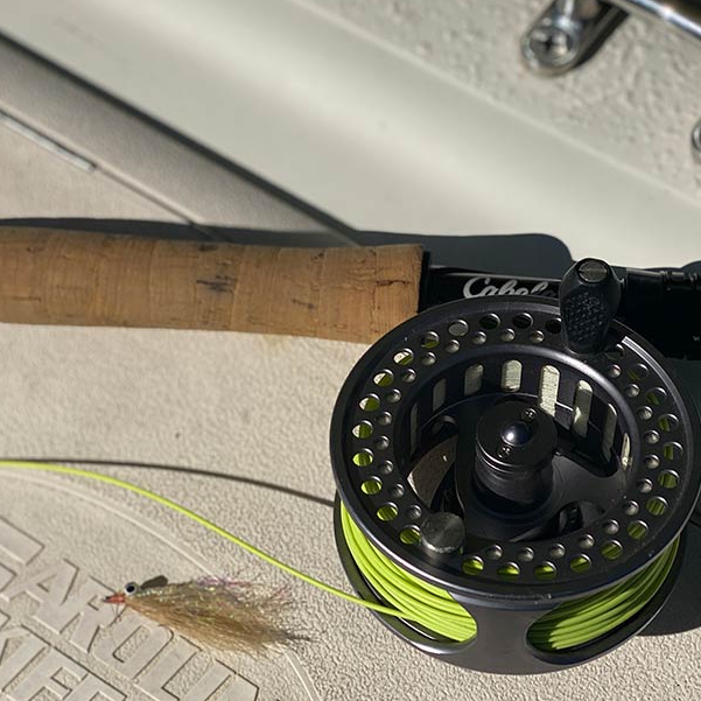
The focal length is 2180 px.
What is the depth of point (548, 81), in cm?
62.7
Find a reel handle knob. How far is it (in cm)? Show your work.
Pixel: (588, 305)
Edge pixels: (583, 351), (594, 259)
Size in the image = √((594 − 583)² + (351 − 259)²) = 93 px
True size ≈ 2.2 cm
Distance from the camera = focal length × true size / size in the image = 2180 × 2.2 / 93 = 51.6 cm
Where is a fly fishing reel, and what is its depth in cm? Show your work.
Pixel: (517, 475)
Edge pixels: (453, 661), (589, 260)
Size in the image = √((589 − 453)² + (661 − 260)²) = 423 px
True size ≈ 10.2 cm
Distance from the camera = focal length × true size / size in the image = 2180 × 10.2 / 423 = 52.6 cm
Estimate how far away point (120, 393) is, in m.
0.601
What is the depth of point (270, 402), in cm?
59.4
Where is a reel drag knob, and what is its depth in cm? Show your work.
Pixel: (514, 456)
Edge pixels: (514, 399), (514, 507)
Size in the image = 507 − 399 = 108 px
True size ≈ 2.6 cm
Distance from the camera = focal length × true size / size in the image = 2180 × 2.6 / 108 = 52.5 cm
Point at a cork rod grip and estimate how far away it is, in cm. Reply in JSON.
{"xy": [106, 278], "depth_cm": 59.5}
